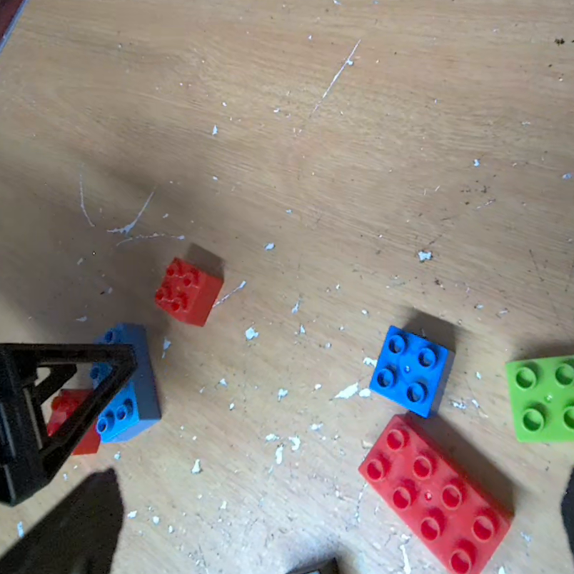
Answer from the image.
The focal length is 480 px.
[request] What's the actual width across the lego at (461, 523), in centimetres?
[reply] 3.3
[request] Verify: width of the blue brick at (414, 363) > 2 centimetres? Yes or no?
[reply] yes
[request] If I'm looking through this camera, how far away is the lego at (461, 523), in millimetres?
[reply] 206
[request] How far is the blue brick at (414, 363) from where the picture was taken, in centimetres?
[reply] 23.4
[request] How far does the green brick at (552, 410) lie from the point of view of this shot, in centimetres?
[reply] 20.4
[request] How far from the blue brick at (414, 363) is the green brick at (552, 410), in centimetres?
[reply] 6.2
